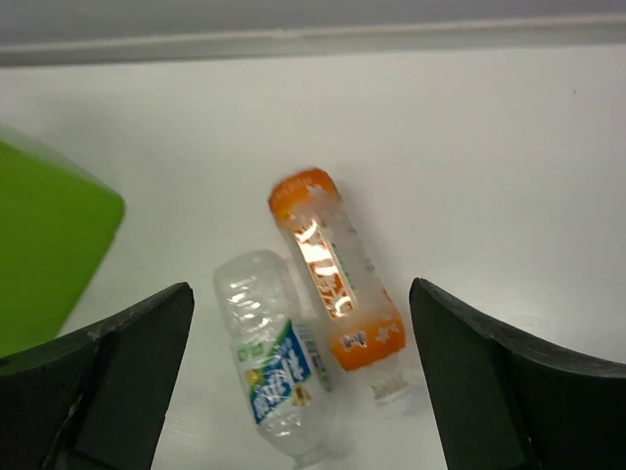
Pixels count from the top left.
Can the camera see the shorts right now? No.
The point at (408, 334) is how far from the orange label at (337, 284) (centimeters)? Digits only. 9.0
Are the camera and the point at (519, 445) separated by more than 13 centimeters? No.
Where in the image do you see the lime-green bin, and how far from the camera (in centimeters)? (45, 244), 37.9 centimeters
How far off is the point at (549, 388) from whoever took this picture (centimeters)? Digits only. 5.9
